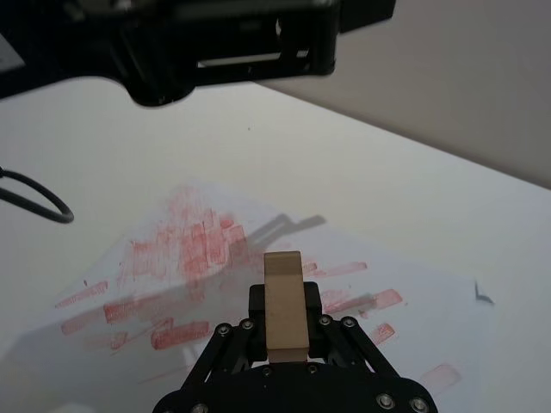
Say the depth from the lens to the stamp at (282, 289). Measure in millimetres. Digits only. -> 151
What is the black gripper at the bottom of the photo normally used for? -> It is normally used for grasping and holding objects.
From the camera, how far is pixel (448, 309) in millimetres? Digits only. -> 239
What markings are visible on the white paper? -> Red smudges and rectangular streaks
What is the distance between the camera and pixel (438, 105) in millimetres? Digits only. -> 336
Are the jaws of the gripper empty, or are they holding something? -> The jaws are holding a light-brown block-shaped object.
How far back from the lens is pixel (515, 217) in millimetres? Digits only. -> 289
